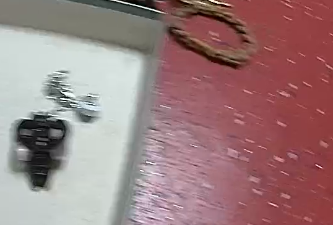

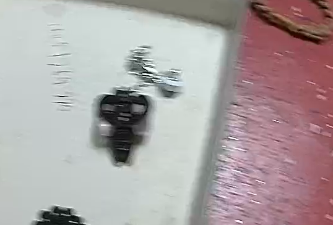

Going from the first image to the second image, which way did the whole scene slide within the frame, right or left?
right

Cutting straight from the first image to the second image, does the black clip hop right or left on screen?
right

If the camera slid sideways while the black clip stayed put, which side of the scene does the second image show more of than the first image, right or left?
left

